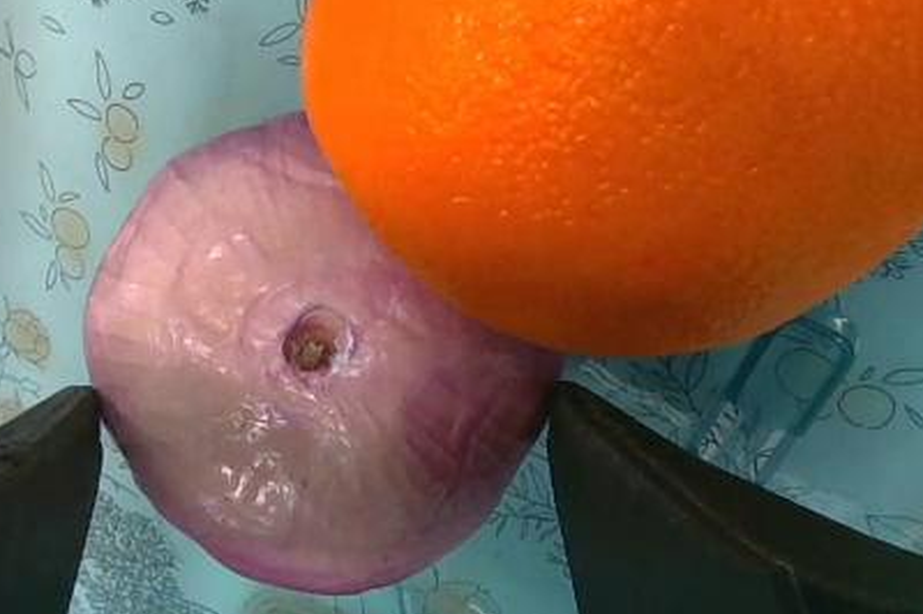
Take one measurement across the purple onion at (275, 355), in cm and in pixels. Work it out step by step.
Real span ≈ 7.1 cm
Opposite edges: (130, 219), (467, 534)
Span in pixels = √((467 − 130)² + (534 − 219)²) = 461 px
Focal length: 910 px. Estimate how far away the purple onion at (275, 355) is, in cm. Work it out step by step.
Depth = focal length × real span / span in pixels = 910 × 7.1 / 461 = 14.0 cm
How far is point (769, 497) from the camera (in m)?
0.10
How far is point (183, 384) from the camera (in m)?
0.13
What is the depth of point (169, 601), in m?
0.27
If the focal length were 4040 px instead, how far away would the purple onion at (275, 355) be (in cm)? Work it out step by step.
Depth = focal length × real span / span in pixels = 4040 × 7.1 / 461 = 62.2 cm
